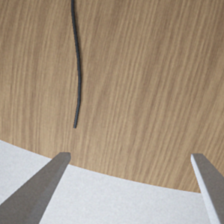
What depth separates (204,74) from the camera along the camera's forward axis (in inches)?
12.66

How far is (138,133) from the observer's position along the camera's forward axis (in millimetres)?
374

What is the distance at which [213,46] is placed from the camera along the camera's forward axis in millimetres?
304

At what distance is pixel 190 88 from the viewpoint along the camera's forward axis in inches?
13.12

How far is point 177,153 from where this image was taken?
1.233ft

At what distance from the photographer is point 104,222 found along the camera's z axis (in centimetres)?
133.0

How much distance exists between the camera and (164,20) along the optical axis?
0.305 meters
